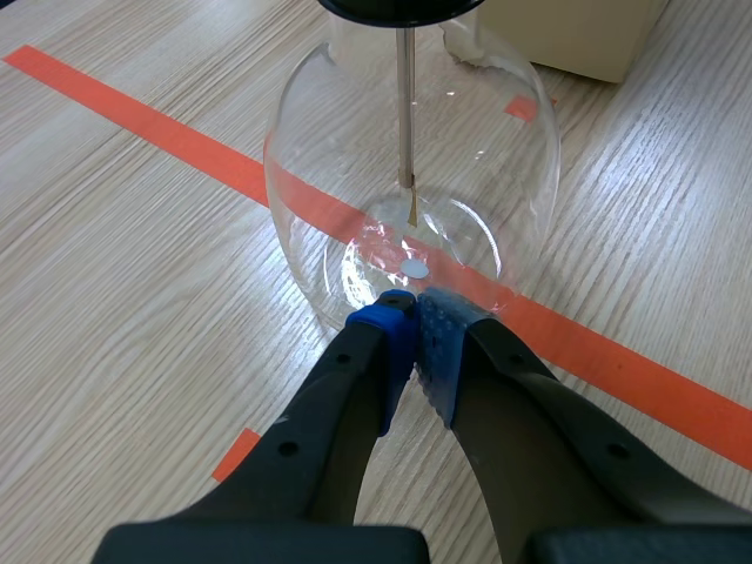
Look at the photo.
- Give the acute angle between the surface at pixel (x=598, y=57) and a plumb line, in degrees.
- Around 2 degrees
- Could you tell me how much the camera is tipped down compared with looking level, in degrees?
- Around 59 degrees
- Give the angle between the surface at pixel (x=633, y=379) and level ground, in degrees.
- Around 0 degrees
